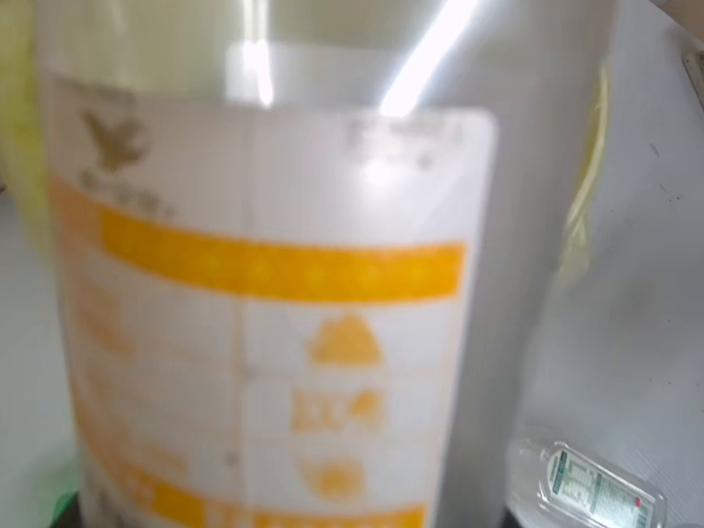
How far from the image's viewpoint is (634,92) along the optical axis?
2.039ft

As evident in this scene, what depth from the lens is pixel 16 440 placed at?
16.03 inches

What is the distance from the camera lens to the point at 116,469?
0.199ft

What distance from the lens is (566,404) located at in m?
0.504

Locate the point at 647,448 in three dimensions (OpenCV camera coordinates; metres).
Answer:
(0.247, 0.143, 0.507)

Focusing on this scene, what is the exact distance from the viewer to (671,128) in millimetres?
615

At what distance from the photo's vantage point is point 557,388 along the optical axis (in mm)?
506

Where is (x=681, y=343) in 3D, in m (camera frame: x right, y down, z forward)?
(0.299, 0.063, 0.541)

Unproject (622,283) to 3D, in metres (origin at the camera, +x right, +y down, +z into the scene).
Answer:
(0.255, 0.012, 0.549)

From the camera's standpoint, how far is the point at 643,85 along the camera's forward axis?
0.627m

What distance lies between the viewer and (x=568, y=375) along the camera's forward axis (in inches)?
20.16

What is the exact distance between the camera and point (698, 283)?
1.851 feet
